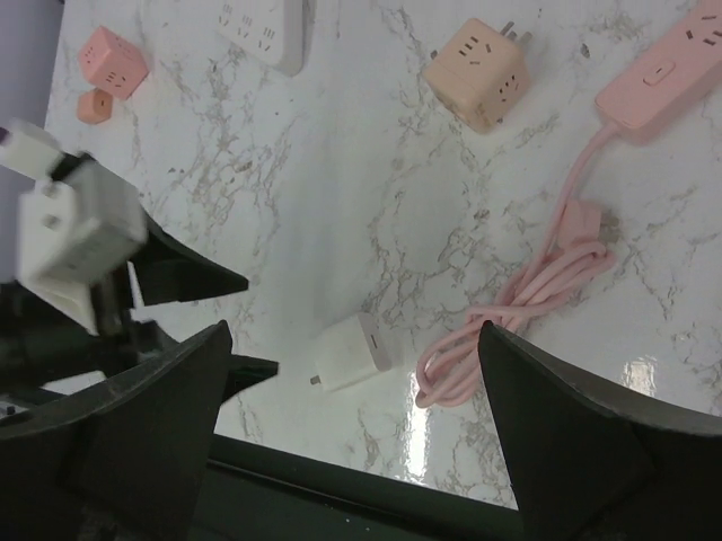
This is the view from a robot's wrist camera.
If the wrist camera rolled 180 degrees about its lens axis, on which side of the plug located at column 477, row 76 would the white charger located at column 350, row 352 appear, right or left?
right
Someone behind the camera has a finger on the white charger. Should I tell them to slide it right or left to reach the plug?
right
